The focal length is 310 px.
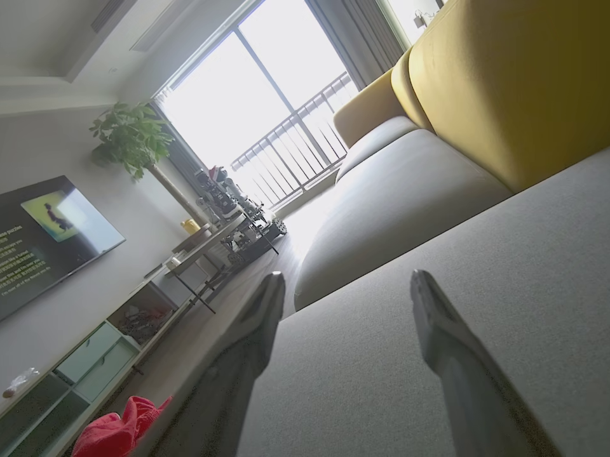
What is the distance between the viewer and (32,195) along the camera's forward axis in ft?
7.969

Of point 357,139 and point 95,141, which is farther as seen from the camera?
point 95,141

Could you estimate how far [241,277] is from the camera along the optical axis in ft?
9.287

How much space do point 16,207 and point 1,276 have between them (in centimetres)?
51.7

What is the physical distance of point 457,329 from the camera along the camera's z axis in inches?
2.83

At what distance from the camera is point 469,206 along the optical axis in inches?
23.34

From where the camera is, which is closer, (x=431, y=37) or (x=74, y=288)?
(x=431, y=37)

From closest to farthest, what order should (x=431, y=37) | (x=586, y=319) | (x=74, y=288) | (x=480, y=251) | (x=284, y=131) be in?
1. (x=586, y=319)
2. (x=480, y=251)
3. (x=431, y=37)
4. (x=74, y=288)
5. (x=284, y=131)

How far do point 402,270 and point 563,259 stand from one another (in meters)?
0.204

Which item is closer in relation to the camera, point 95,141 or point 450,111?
point 450,111

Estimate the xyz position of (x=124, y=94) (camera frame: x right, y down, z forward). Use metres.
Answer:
(-1.936, -1.451, 3.585)

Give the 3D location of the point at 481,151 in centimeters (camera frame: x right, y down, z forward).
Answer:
(39.1, -17.1, 65.6)

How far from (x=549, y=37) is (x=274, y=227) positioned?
272.2 centimetres

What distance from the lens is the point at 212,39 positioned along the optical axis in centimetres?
330.0

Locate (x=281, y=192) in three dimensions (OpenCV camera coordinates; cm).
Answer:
(-26.6, -43.2, 389.1)

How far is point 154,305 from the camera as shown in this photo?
2.611m

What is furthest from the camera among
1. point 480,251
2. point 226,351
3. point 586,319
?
point 480,251

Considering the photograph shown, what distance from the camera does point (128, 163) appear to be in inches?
122.21

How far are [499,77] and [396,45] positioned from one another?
2884 millimetres

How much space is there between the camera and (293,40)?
127.05 inches

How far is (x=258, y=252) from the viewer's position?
10.043ft

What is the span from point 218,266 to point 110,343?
1.267m

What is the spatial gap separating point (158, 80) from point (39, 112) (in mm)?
1093
